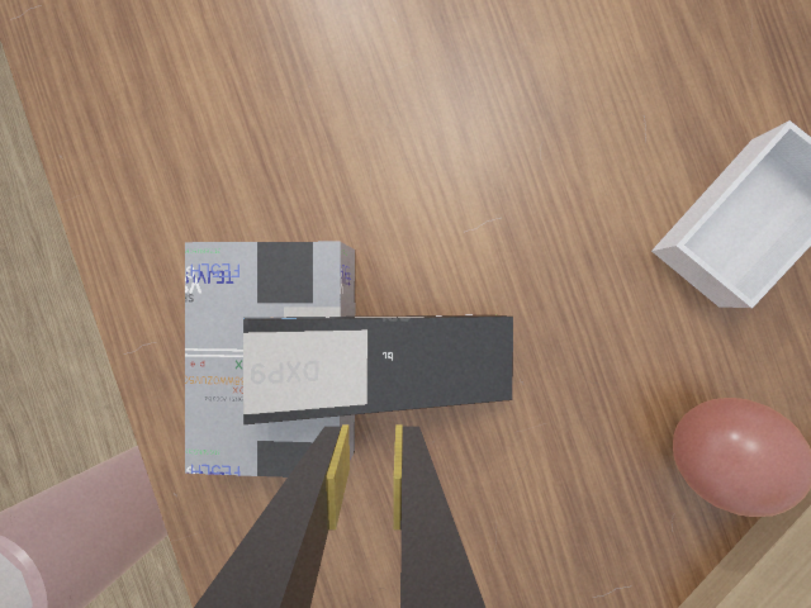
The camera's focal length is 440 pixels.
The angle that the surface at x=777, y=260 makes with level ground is 90°.
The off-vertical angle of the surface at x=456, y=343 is 65°.
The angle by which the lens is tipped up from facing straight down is 5°.
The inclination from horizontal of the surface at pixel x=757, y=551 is 89°.
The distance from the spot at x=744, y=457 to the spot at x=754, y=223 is 0.130 m.
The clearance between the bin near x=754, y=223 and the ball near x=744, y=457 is 0.047 m.
